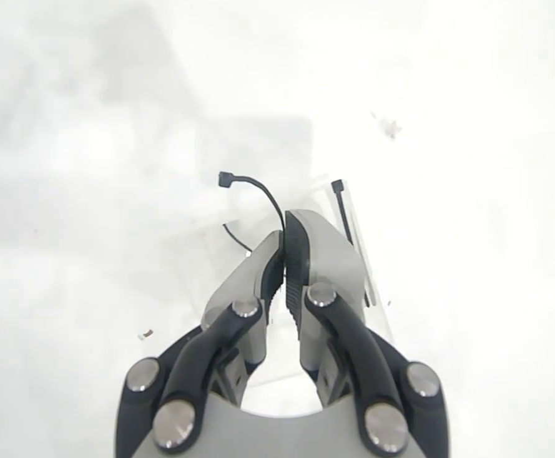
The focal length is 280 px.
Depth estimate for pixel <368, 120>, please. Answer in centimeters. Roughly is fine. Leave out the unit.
15
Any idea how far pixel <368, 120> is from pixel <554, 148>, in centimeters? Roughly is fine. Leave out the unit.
10
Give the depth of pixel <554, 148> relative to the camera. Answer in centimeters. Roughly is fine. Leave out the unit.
15
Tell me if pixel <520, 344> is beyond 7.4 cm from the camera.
Yes
